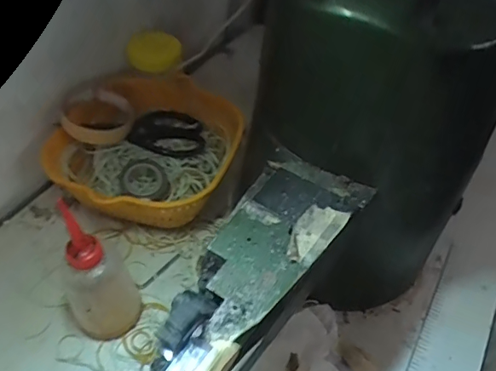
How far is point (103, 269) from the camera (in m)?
0.406
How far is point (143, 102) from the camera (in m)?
0.533
